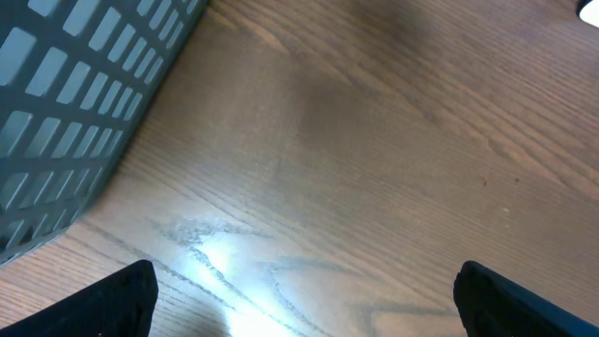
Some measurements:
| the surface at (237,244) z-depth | 33.4 centimetres |
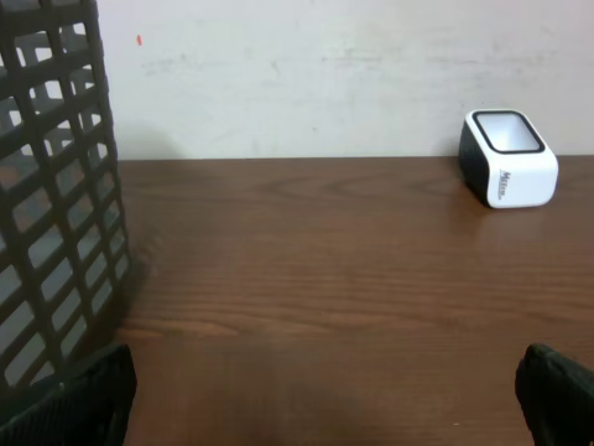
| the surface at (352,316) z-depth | 33.7 centimetres |
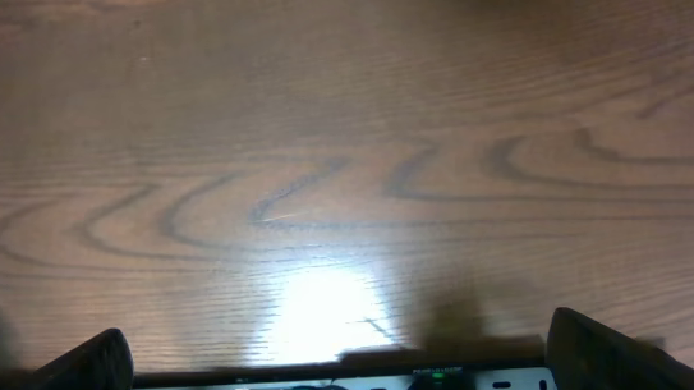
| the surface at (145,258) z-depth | 42.4 centimetres |
